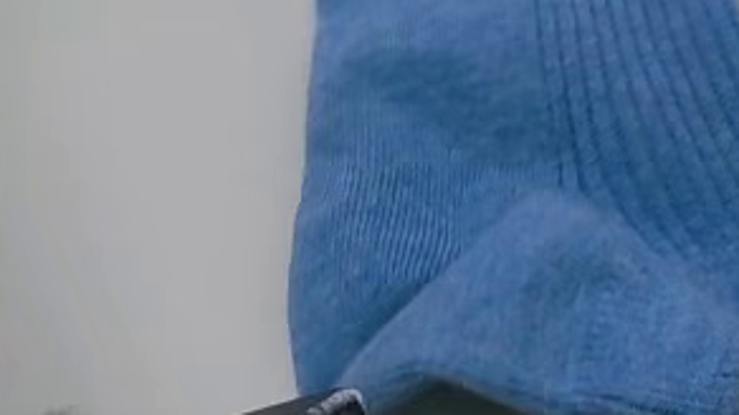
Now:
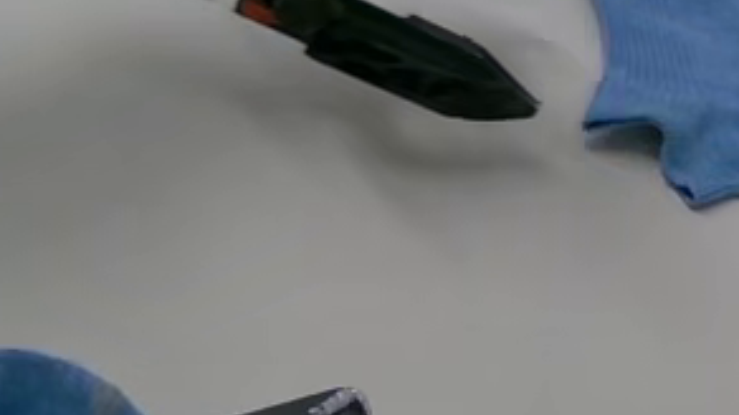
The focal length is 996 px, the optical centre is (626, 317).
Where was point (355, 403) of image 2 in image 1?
on the gripper
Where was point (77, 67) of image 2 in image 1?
out of view
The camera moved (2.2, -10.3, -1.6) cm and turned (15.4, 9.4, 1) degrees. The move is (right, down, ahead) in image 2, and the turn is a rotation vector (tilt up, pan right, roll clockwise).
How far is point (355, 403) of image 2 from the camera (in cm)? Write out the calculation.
Match in image 1: it moves with the camera, so can't triangulate
Estimated depth ≈ 10.0 cm
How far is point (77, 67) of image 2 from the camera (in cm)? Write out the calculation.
Match in image 1: out of view, so can't triangulate
Estimated depth ≈ 34.6 cm
